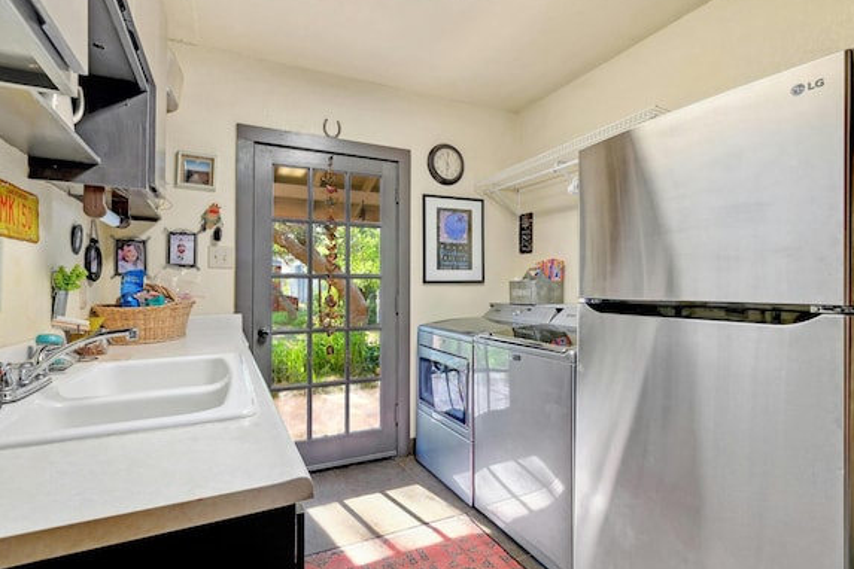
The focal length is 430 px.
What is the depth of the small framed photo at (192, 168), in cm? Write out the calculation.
Endpoints: (175, 171), (215, 171)
Actual span ≈ 21.5 cm
Span in the image = 215 - 175 = 40 px
Distance = focal length * actual span / span in the image = 430 * 21.5 / 40 = 231.1 cm
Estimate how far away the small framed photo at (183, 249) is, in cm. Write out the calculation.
Endpoints: (181, 230), (181, 267)
Actual span ≈ 19.6 cm
Span in the image = 267 - 230 = 37 px
Distance = focal length * actual span / span in the image = 430 * 19.6 / 37 = 227.8 cm
